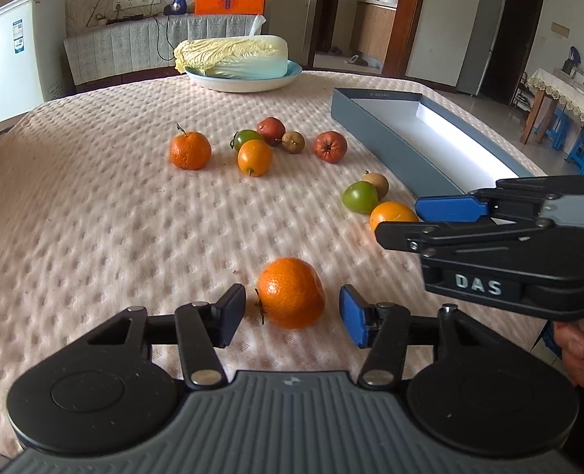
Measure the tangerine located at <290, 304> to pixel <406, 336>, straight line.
About 6.5cm
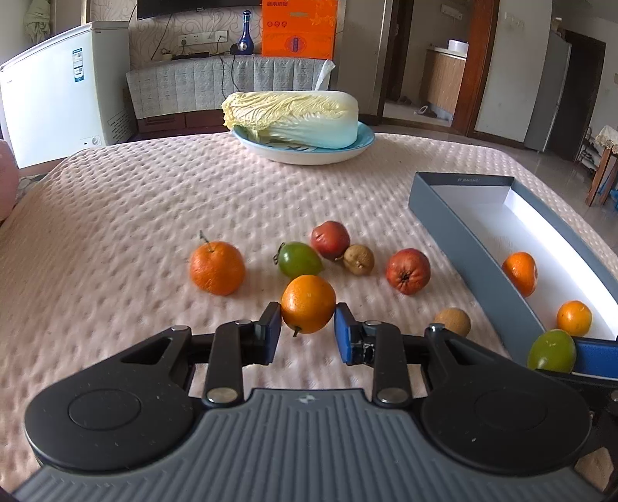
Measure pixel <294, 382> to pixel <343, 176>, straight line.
About 25.7cm
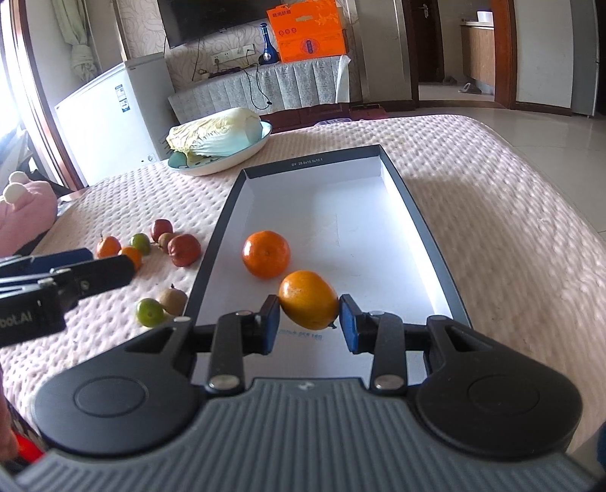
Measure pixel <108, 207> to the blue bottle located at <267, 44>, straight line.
About 169.4cm
